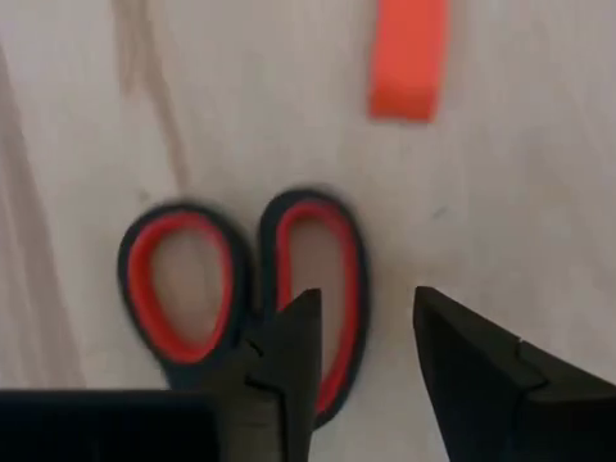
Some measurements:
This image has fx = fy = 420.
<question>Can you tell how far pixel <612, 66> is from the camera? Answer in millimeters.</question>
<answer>About 121 millimetres</answer>
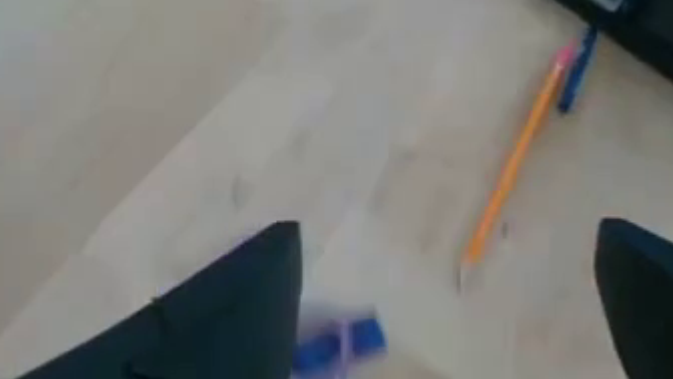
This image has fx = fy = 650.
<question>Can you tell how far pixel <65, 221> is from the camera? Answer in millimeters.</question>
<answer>About 316 millimetres</answer>
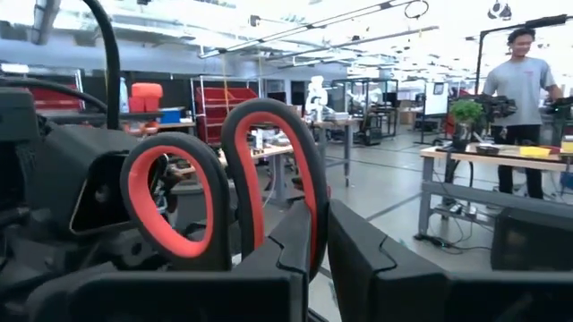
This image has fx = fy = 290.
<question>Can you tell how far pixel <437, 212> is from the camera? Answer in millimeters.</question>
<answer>About 2573 millimetres</answer>
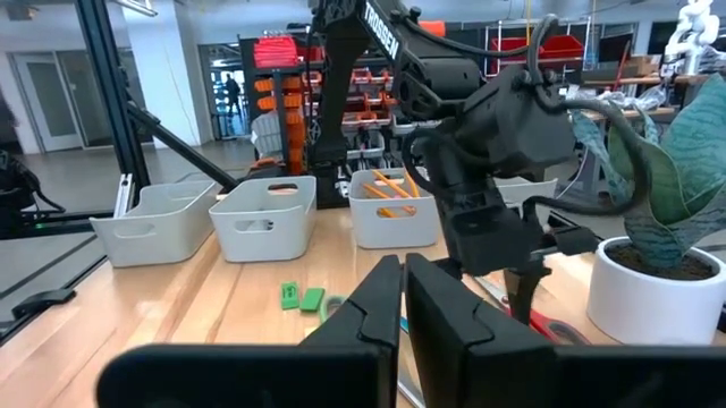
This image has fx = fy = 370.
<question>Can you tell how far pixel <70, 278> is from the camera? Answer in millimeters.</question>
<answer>About 536 millimetres</answer>
